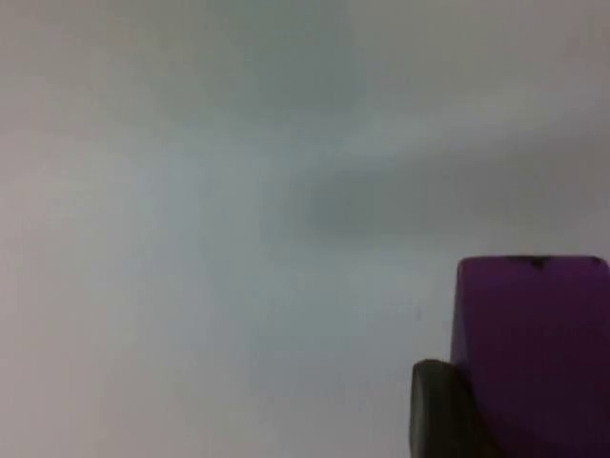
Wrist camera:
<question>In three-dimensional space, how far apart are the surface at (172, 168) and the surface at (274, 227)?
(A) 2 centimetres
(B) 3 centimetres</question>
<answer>B</answer>
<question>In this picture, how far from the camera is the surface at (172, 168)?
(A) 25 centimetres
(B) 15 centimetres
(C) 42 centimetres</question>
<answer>B</answer>
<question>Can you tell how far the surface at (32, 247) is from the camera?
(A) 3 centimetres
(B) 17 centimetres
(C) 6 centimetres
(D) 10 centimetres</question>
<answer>B</answer>
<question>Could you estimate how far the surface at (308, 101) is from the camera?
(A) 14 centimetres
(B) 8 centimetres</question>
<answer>A</answer>
